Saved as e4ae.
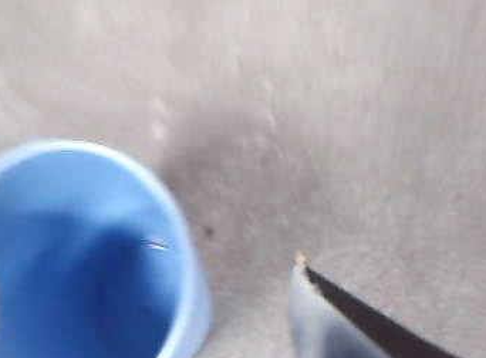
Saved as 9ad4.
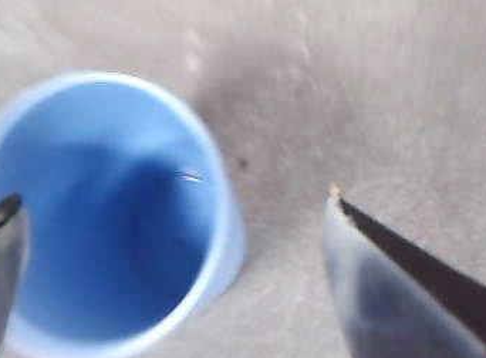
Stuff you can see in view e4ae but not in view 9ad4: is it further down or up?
up
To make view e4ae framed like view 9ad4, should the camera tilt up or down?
down
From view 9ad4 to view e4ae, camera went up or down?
up
